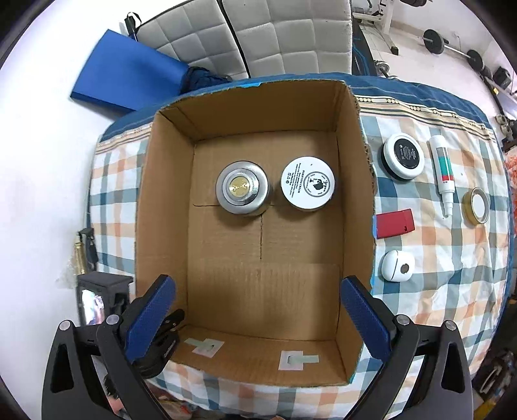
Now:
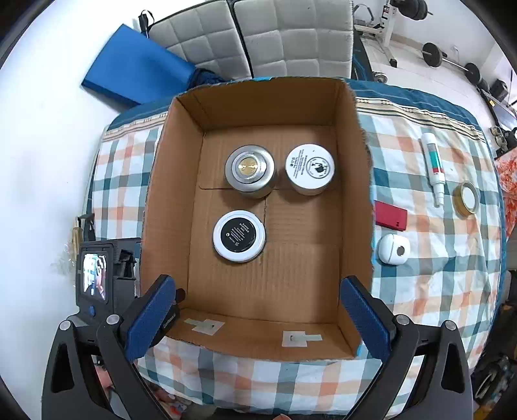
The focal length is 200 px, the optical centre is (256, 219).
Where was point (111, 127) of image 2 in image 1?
[104, 138]
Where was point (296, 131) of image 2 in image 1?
[293, 138]
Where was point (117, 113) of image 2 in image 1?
[110, 121]
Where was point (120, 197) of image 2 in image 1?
[116, 213]
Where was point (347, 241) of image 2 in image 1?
[348, 263]
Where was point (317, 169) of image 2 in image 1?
[315, 185]
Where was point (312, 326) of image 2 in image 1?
[311, 344]
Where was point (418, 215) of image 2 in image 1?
[424, 227]
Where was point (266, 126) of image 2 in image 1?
[260, 134]
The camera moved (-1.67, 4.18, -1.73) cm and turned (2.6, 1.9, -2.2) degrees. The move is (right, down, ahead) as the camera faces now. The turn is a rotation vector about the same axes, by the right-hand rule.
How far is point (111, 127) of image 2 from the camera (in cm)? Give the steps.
Match in image 1: (104, 138)
Lens distortion: too large to triangulate
Estimated depth ≈ 43.9 cm
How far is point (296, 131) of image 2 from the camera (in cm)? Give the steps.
Match in image 1: (293, 138)
Lens distortion: too large to triangulate
Estimated depth ≈ 32.3 cm
